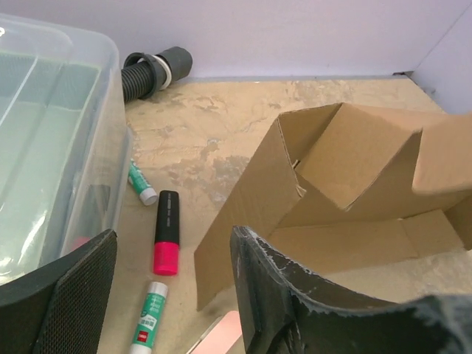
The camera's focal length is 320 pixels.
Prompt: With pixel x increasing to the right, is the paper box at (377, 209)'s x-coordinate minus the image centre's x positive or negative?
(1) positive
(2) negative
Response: (1) positive

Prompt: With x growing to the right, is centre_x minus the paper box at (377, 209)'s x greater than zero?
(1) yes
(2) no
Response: (2) no

